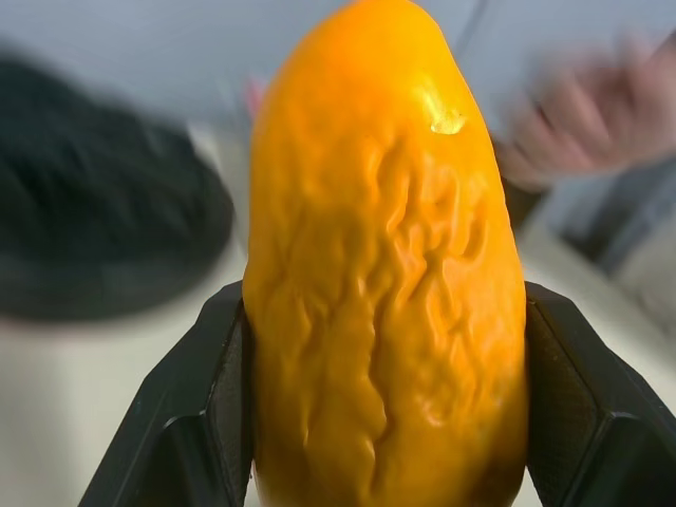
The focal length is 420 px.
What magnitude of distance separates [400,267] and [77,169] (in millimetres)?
244

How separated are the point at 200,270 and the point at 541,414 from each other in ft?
0.84

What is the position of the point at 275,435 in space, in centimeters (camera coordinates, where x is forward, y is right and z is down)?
(6.9, -1.0, 3.0)

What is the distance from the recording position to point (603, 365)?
6.2 cm

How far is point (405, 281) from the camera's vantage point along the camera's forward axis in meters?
0.06

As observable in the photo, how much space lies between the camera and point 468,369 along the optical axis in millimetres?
62

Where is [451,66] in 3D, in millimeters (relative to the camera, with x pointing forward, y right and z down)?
(71, 20, -33)

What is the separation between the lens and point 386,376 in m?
0.06

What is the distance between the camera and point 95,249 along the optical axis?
23.8 centimetres

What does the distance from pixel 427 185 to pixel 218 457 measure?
0.05 metres

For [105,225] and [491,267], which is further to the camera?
[105,225]

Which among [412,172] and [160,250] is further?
[160,250]

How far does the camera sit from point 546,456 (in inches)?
2.59

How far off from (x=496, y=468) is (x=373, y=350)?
2.9 cm

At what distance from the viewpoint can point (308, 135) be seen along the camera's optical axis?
0.06m

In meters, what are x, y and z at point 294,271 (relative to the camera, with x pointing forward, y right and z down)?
(0.066, -0.007, 0.002)

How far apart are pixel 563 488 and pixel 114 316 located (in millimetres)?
259

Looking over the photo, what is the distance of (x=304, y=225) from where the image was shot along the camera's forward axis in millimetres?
64

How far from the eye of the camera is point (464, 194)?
0.212 feet

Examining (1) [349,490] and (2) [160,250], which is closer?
(1) [349,490]
